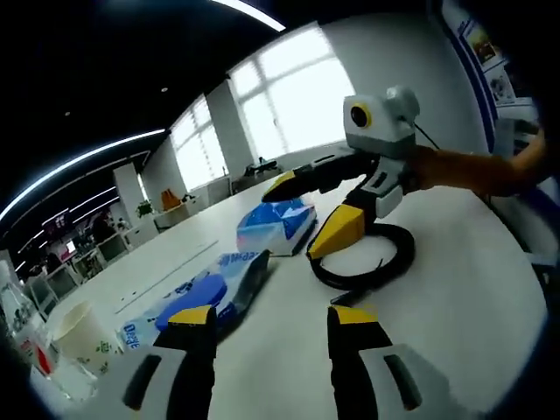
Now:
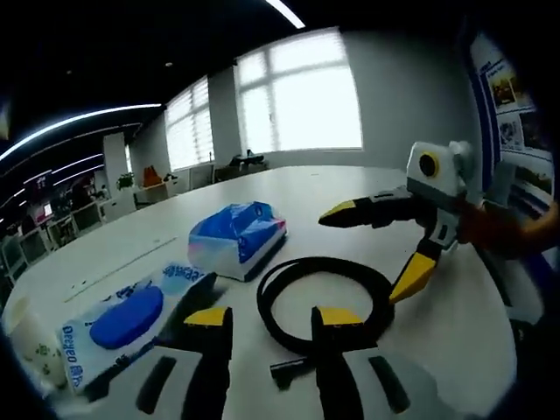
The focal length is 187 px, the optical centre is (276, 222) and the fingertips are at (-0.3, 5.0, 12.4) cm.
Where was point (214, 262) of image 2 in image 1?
[264, 245]
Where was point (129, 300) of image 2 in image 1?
[191, 291]
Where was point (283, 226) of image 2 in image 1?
[314, 210]
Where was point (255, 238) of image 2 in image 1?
[293, 220]
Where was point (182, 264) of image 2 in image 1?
[236, 252]
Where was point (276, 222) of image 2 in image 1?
[307, 208]
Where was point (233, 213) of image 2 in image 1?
[272, 203]
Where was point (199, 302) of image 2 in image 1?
[259, 276]
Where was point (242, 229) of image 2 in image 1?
[282, 214]
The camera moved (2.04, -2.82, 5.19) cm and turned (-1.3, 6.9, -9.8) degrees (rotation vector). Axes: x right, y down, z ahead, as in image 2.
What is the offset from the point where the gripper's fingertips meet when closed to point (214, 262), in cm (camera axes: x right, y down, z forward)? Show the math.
Match in image 1: (264, 245)
Lens distortion: too large to triangulate
Estimated depth ≈ 21.8 cm
Right of the camera ≈ -7.6 cm
Down from the camera ≈ 5.0 cm
Offset = (right, down, depth) - fingertips = (-7.6, 5.0, 21.8) - (-0.3, 5.0, 12.4) = (-7.3, 0.0, 9.4) cm
Between the fingers? no
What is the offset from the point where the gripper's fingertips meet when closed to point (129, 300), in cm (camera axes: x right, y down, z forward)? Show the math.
Match in image 1: (191, 291)
Lens distortion: too large to triangulate
Estimated depth ≈ 15.1 cm
Right of the camera ≈ -17.1 cm
Down from the camera ≈ 9.0 cm
Offset = (right, down, depth) - fingertips = (-17.1, 9.0, 15.1) - (-0.3, 5.0, 12.4) = (-16.8, 4.0, 2.7) cm
Between the fingers? no
